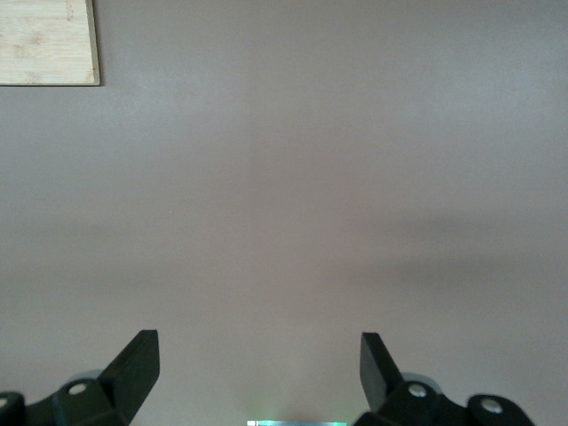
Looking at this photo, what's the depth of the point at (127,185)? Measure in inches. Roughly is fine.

Maybe 22 in.

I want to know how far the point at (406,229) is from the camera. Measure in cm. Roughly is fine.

Estimated at 56 cm.

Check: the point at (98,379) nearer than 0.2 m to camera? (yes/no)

Yes.

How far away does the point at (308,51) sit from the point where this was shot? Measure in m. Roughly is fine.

That's 0.51 m.

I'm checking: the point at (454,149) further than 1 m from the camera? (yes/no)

No.

